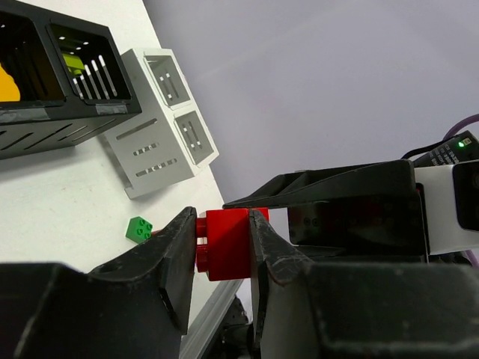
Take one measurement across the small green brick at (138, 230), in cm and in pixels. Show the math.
Real size ≈ 3.3 cm
Edges: (133, 240), (144, 220)
Size in the image = √((144 - 133)² + (240 - 220)²) = 23 px
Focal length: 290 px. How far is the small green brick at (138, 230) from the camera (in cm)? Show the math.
Depth = focal length · real size / size in the image = 290 · 3.3 / 23 = 41.6 cm
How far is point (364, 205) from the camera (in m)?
0.209
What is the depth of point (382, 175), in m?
0.188
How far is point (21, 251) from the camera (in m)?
0.315
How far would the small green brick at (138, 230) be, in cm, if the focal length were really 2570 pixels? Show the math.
Depth = focal length · real size / size in the image = 2570 · 3.3 / 23 = 368.7 cm
